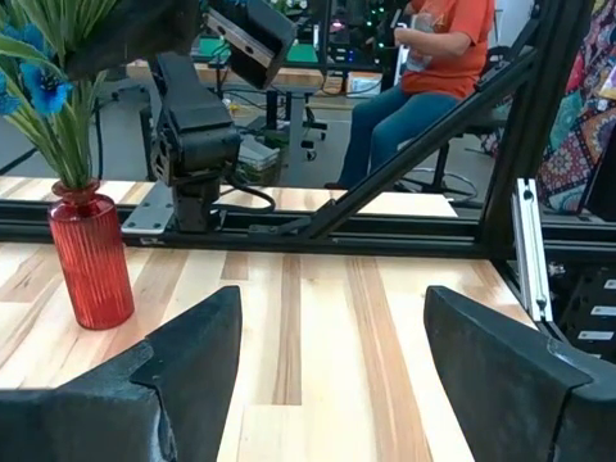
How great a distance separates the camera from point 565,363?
6.6 centimetres

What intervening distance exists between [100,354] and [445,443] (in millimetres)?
283

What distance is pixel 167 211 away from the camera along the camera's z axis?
1.710ft

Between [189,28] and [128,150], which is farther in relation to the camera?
[128,150]

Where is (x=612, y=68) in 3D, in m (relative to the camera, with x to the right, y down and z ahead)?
(1.666, -0.888, 2.312)

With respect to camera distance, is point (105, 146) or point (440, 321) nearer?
point (440, 321)

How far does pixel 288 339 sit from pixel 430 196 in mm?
385

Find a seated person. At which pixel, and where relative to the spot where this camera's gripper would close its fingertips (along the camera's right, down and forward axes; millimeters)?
(427, 64), offset (563, -812, 1889)

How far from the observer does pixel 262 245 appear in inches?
19.51

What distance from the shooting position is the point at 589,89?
2471 mm

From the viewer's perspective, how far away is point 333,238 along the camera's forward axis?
0.505 meters

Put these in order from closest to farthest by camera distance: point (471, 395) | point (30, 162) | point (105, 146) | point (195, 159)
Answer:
point (471, 395)
point (195, 159)
point (30, 162)
point (105, 146)

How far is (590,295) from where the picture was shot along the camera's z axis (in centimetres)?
53.1

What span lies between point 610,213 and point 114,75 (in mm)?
2790

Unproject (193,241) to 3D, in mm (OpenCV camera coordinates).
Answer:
(-137, 13, 489)

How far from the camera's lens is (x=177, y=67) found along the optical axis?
443mm

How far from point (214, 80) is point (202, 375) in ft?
5.577

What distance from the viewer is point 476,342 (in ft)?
0.266

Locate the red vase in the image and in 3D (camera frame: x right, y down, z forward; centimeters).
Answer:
[93,257], at (-17.8, 2.2, 33.7)
